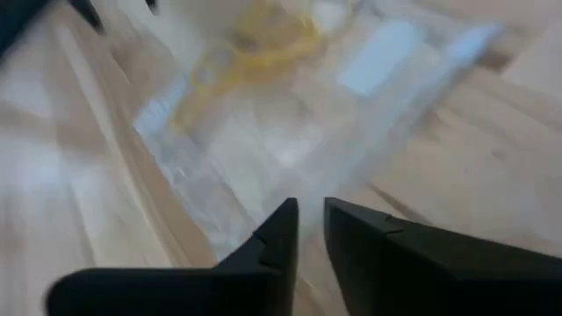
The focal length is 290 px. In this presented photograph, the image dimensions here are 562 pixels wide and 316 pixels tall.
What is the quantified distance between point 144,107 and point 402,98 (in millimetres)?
183

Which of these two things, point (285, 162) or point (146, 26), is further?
point (146, 26)

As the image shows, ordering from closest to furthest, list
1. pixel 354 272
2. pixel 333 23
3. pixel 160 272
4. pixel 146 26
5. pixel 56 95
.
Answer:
pixel 160 272
pixel 354 272
pixel 333 23
pixel 146 26
pixel 56 95

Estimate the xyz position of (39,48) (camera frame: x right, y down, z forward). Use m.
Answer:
(-0.316, -0.143, 0.366)

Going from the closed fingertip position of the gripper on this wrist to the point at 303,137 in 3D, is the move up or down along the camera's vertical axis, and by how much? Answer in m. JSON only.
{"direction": "up", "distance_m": 0.030}

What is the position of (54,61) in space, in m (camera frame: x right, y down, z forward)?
(-0.266, -0.113, 0.328)

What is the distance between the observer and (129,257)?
171 mm

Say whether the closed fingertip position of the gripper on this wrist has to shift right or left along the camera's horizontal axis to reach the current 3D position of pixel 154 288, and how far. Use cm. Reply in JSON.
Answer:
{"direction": "left", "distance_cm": 2.6}

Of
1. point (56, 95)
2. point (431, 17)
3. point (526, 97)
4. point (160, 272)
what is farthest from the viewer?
point (56, 95)

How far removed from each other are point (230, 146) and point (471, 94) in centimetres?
12.2

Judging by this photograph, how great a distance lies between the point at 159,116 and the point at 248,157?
0.09 metres

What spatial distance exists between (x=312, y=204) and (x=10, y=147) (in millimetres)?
344

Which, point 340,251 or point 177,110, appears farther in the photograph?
point 177,110

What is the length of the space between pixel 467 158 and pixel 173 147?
16.4 centimetres

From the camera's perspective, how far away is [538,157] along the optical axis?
0.10 metres

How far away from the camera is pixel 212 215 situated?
0.509 feet

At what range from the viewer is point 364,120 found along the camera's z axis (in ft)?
0.45

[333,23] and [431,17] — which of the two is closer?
[431,17]

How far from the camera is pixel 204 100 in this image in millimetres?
191

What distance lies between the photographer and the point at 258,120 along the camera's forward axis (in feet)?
0.54

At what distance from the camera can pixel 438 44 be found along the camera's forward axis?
0.13 meters

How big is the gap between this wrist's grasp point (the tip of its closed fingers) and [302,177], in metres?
0.03

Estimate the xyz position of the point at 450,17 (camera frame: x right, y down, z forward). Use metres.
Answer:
(0.081, -0.068, 0.136)

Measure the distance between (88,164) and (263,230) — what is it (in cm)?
21.1

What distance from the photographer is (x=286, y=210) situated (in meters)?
0.09

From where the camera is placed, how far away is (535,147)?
10.4cm

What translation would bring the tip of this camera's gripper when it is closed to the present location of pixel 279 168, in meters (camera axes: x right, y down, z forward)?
(-0.012, -0.013, 0.038)
